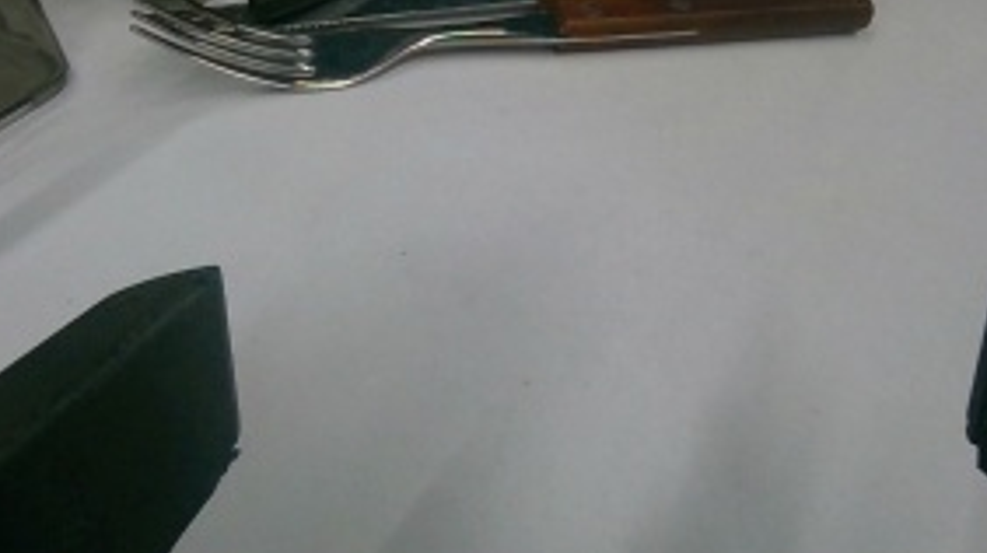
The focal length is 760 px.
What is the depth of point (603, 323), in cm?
16.0
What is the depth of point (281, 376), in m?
0.145
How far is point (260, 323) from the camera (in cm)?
15.2
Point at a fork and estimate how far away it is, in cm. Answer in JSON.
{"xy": [288, 57], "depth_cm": 19.6}
